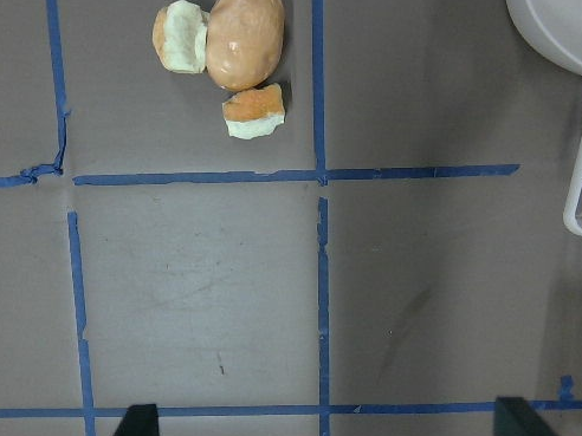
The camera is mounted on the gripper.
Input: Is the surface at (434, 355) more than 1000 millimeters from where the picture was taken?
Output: no
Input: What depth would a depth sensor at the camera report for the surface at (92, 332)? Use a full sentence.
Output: The depth of the surface at (92, 332) is 544 millimeters.
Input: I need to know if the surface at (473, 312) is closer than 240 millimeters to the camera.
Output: no
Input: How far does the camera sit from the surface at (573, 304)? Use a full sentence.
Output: As far as I can tell, the surface at (573, 304) is 539 millimeters from the camera.
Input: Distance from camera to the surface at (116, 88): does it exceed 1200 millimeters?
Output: no
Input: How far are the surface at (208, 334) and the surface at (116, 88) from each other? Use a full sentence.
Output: distance from the surface at (208, 334) to the surface at (116, 88) is roughly 253 millimeters
